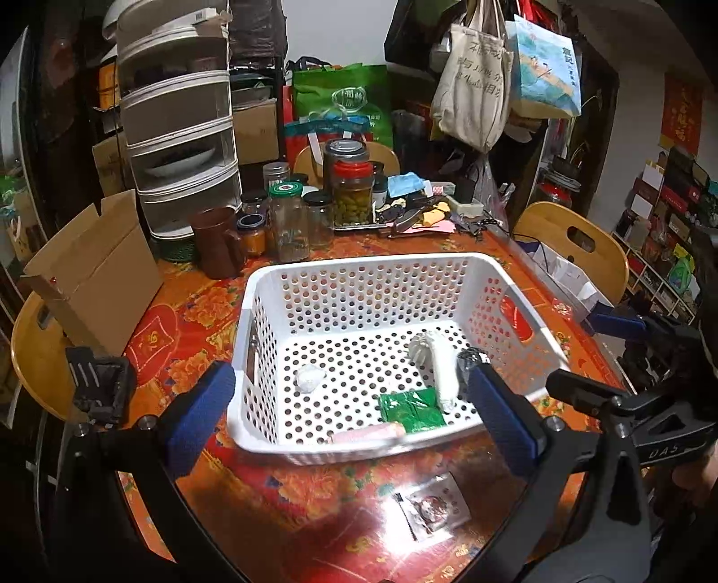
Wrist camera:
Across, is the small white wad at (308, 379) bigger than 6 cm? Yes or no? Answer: No.
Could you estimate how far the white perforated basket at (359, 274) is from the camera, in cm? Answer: 33.6 cm.
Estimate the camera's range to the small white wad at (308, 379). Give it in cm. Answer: 30.8 cm.
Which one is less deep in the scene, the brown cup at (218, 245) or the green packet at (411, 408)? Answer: The green packet.
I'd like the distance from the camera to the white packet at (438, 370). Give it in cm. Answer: 30.1 cm.
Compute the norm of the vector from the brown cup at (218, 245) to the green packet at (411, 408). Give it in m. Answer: 0.400 m.
